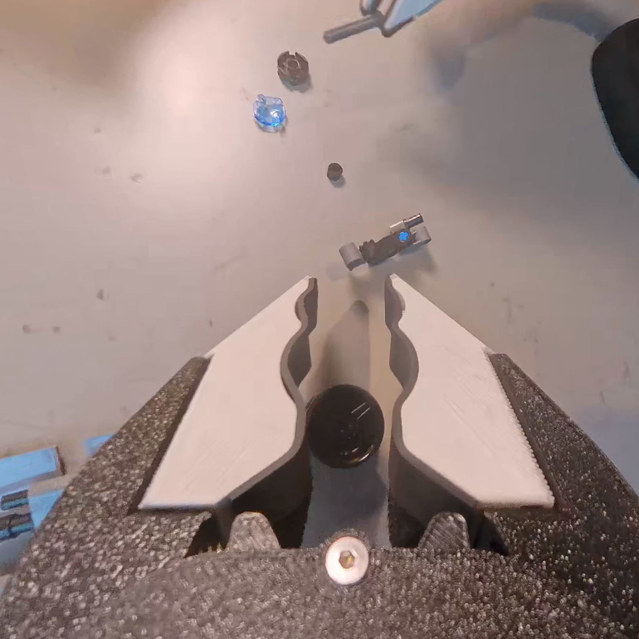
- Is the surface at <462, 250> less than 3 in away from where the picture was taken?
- Nope
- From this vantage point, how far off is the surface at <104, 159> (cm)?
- 17.6 cm
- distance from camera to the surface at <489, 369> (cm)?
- 8.8 cm
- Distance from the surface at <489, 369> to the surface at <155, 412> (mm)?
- 76 mm
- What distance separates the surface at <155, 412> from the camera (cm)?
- 8.3 cm
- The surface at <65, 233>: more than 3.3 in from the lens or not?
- Yep
